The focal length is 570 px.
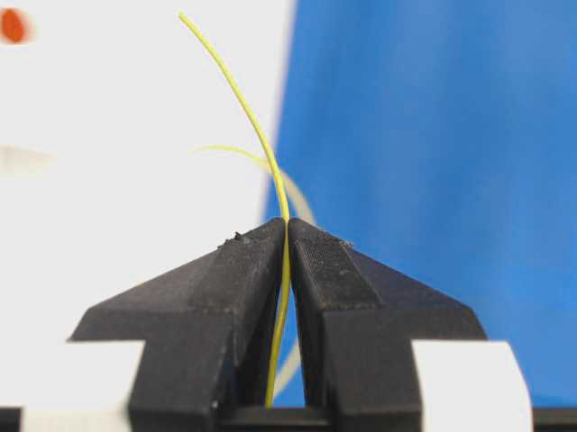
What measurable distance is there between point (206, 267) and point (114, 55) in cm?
18.4

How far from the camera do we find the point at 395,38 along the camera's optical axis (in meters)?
0.296

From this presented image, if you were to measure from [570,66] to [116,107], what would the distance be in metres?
0.242

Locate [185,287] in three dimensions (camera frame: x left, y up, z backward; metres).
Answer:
(0.017, -0.014, -0.104)

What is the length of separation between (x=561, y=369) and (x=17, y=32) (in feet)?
1.039

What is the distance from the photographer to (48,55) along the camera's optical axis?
23.4 cm

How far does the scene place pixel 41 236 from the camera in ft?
0.853

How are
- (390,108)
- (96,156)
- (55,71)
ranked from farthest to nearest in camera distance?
(390,108) → (96,156) → (55,71)

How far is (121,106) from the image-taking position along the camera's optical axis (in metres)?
0.268

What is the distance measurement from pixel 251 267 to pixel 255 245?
0.66 inches

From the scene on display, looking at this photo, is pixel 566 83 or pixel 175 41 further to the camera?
pixel 566 83

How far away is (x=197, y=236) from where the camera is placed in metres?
0.277

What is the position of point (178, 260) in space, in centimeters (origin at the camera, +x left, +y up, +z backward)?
(4.8, -2.3, -27.5)

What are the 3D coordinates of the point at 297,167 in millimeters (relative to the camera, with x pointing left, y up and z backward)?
(-10, 22, -288)

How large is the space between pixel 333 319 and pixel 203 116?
0.201m

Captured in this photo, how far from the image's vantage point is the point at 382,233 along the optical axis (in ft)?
0.971

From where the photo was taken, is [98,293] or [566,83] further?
[566,83]

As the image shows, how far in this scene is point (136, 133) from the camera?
27.0 centimetres

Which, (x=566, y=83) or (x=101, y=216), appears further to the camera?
(x=566, y=83)

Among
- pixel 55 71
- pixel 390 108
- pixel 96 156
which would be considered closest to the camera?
pixel 55 71

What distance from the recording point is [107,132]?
0.875 feet

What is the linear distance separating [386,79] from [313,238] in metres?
0.182

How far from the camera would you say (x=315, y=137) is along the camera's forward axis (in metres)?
0.289
